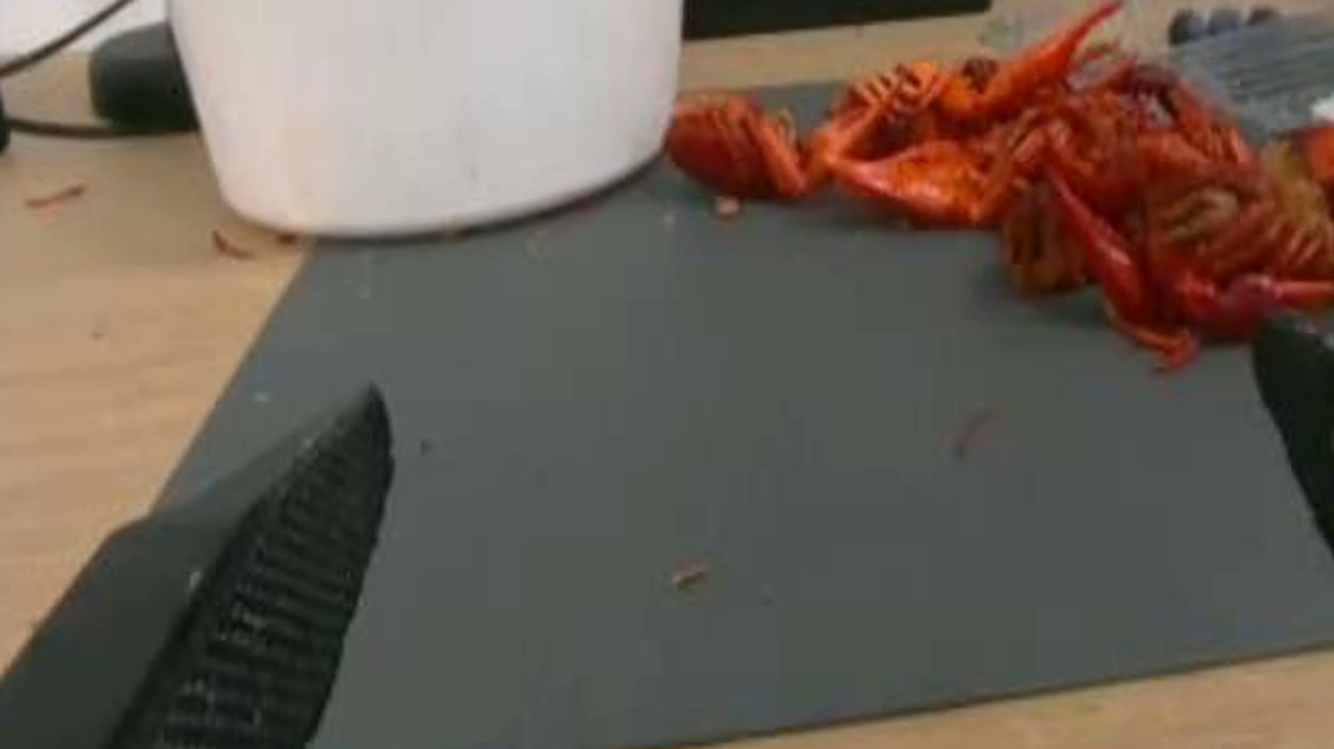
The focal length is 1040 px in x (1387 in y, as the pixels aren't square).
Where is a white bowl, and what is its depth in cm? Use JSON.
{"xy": [425, 50], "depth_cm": 33.9}
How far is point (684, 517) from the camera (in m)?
0.22
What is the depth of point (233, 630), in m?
0.09
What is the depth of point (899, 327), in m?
0.29
